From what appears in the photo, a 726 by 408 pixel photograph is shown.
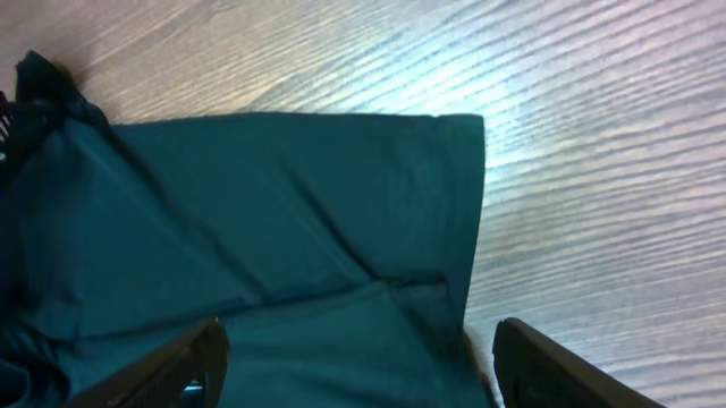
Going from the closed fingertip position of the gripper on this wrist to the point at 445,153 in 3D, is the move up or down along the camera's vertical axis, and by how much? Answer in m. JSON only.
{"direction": "up", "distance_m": 0.073}

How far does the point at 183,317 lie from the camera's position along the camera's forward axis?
35.5 cm

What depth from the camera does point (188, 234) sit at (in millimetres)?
349

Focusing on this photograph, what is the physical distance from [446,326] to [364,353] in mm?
72

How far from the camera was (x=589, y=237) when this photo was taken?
262mm

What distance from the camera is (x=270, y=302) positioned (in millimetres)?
329

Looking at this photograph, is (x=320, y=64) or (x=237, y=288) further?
(x=237, y=288)

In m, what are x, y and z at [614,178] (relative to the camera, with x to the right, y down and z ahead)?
(0.179, -0.017, 0.256)

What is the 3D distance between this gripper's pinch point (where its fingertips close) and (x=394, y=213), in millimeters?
206

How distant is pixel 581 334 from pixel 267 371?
0.261 m

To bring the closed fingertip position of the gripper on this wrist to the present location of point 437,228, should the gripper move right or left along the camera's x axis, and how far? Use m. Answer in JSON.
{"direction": "right", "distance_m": 0.061}

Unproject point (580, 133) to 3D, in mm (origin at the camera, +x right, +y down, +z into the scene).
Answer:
(157, -49, 260)

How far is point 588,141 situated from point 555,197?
0.149ft

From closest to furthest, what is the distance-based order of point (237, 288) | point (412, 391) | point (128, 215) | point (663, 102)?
1. point (663, 102)
2. point (412, 391)
3. point (237, 288)
4. point (128, 215)

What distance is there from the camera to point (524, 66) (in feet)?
0.877

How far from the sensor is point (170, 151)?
35.0 centimetres

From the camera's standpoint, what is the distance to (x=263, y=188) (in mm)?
326

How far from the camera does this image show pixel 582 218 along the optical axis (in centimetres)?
26.2

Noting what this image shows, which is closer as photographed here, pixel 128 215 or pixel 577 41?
pixel 577 41

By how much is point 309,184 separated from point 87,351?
307 millimetres

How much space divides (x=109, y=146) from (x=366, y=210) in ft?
0.891

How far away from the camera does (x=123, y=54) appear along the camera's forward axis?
359 mm

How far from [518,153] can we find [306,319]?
220mm

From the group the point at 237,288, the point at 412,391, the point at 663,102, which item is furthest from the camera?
the point at 237,288

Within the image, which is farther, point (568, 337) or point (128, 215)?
point (128, 215)

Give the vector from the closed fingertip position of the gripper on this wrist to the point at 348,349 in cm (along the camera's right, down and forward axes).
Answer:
(-0.9, 9.0, 21.7)

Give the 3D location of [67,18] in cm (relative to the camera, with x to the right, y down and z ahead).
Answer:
(-30.1, -19.0, 37.6)
